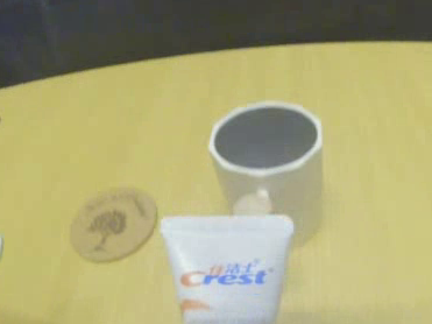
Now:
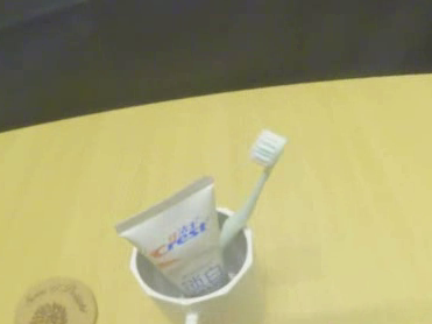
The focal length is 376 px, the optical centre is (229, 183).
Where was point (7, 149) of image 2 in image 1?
[74, 90]
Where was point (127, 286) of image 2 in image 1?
[190, 198]
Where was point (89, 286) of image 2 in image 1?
[150, 194]
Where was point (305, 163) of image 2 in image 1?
[361, 105]
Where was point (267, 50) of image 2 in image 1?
[327, 13]
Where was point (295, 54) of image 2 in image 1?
[353, 18]
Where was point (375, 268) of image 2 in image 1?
[424, 194]
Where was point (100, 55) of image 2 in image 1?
[170, 10]
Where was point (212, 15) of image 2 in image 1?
out of view
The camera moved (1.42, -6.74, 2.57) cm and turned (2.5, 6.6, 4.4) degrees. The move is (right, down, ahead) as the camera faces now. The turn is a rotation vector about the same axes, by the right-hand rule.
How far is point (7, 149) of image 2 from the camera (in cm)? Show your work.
Same point in image 1: (74, 90)
Lens distortion: too large to triangulate
Depth by eye ≈ 50.6 cm
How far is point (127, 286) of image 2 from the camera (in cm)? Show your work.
Same point in image 1: (190, 198)
Lens distortion: too large to triangulate
Depth by eye ≈ 31.0 cm
